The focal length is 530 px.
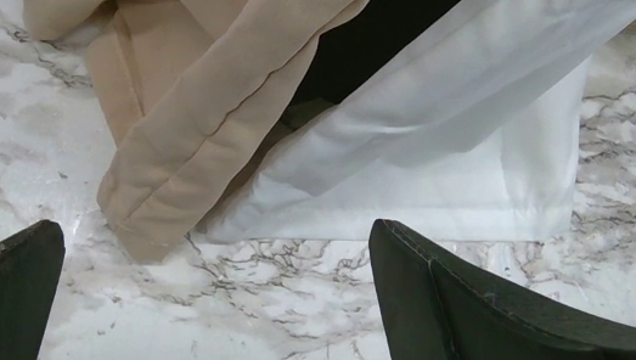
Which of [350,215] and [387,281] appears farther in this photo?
[350,215]

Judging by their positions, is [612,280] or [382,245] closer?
[382,245]

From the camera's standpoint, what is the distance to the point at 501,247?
37.9 centimetres

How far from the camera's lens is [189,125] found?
19.5 centimetres

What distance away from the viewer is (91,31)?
12.68 inches

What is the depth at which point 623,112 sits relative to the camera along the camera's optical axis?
432mm

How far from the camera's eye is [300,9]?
5.65 inches

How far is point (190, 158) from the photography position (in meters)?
0.213

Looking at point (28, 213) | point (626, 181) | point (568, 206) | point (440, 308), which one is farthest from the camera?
point (626, 181)

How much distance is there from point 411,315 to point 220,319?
8.55 inches

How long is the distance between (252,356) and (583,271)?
0.781 feet

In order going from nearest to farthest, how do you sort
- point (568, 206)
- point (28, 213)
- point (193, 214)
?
point (193, 214)
point (28, 213)
point (568, 206)

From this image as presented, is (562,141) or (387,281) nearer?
(387,281)

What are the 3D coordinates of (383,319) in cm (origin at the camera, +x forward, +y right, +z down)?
(14.2, 1.6, 3.6)

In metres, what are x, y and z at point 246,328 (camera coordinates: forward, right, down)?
(0.318, -0.044, 0.090)

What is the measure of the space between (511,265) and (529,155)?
7.6 centimetres

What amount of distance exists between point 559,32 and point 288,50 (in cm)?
8.2

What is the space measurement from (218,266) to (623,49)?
360 mm

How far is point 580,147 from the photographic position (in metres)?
0.414

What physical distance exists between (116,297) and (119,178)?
0.090 meters

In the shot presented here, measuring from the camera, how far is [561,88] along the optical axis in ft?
1.188

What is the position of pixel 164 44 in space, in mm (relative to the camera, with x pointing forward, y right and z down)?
(327, -99, -87)

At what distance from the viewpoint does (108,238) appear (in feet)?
0.997
